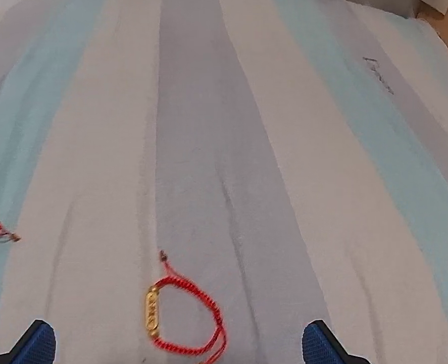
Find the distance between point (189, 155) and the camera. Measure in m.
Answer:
The camera's distance to point (189, 155) comes out to 0.354 m.
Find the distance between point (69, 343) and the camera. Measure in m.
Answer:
The camera's distance to point (69, 343) comes out to 0.194 m.
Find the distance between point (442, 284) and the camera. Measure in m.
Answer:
The camera's distance to point (442, 284) comes out to 0.281 m.
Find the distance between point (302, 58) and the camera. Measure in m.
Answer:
The camera's distance to point (302, 58) comes out to 0.585 m.
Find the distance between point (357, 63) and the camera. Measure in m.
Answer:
The camera's distance to point (357, 63) comes out to 0.641 m.
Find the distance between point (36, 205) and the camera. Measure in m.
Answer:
The camera's distance to point (36, 205) comes out to 0.279 m.
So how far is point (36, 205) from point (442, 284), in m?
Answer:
Measured in 3D, the distance from point (36, 205) to point (442, 284) is 0.457 m.
